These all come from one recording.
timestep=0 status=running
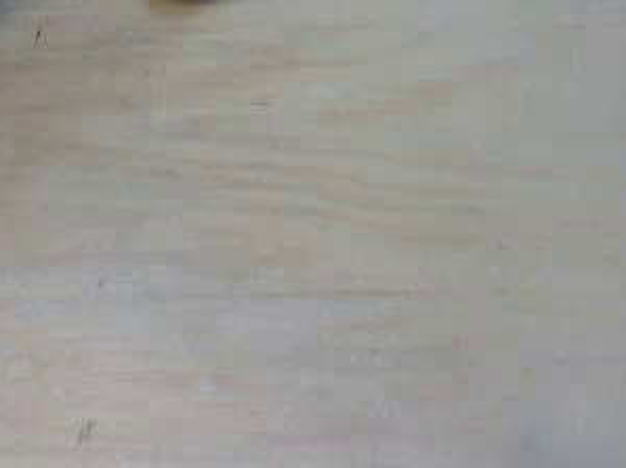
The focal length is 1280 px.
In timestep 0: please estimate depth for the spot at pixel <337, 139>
About 0.329 meters
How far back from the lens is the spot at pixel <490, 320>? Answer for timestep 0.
About 0.301 meters
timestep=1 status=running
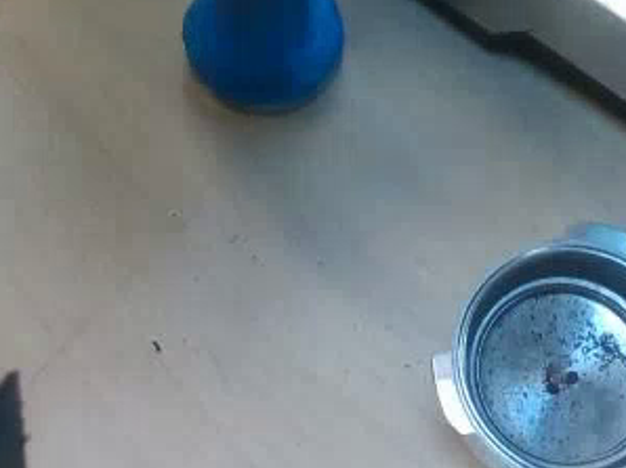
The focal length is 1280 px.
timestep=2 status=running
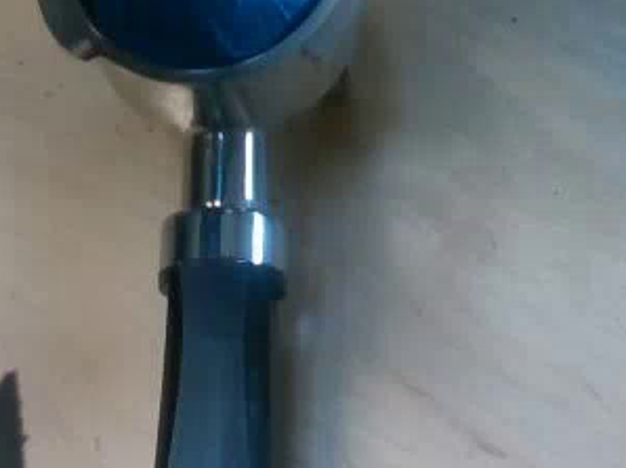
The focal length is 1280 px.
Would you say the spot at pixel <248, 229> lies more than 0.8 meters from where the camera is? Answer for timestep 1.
No
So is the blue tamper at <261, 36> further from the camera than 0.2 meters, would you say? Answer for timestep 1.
Yes
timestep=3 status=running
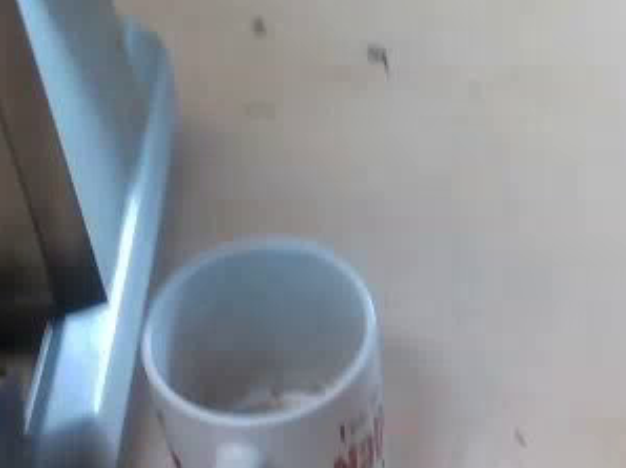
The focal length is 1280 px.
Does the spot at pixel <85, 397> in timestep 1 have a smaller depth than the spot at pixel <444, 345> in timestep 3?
Yes
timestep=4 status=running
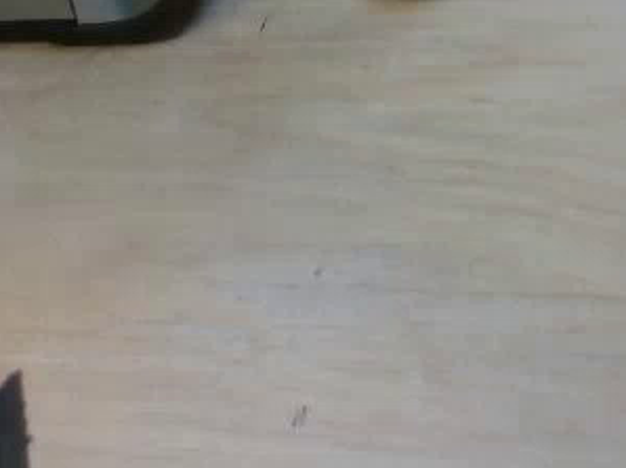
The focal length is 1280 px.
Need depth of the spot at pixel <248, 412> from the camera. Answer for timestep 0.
About 0.296 meters
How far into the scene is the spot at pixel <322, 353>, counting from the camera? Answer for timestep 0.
About 0.301 meters
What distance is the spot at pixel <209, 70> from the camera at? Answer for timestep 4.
About 0.357 meters
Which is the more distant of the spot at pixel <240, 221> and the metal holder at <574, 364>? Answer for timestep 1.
The spot at pixel <240, 221>
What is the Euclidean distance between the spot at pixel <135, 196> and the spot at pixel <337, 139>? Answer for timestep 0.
About 0.053 meters
